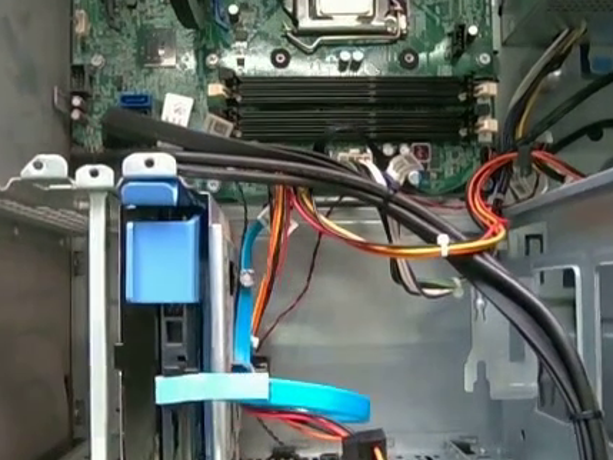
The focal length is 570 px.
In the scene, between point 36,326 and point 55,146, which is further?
point 55,146

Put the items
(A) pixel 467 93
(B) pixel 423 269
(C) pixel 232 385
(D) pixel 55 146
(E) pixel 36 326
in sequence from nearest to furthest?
(C) pixel 232 385 < (E) pixel 36 326 < (D) pixel 55 146 < (A) pixel 467 93 < (B) pixel 423 269

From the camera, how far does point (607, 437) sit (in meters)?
0.200

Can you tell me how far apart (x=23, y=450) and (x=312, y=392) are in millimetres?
155

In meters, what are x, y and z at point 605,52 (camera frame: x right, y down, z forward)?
(0.179, -0.106, 0.353)

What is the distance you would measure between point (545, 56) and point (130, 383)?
11.28 inches

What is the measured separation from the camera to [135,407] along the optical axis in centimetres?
17.8

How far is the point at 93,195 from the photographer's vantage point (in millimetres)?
185

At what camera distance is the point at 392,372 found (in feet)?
1.091

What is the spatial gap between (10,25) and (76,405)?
0.201 m

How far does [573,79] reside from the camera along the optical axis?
1.145 feet

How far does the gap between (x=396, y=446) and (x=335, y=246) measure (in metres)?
0.125

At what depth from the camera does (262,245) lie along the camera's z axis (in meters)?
0.309

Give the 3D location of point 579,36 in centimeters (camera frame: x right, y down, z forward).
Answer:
(15.4, -10.9, 33.2)

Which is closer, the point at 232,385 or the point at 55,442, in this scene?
the point at 232,385

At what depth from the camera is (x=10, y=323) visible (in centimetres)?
24.6

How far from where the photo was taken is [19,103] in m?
0.265

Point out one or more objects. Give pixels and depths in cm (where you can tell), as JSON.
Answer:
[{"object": "disk", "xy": [166, 362], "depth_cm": 18.0}, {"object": "cables", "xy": [517, 319]}]
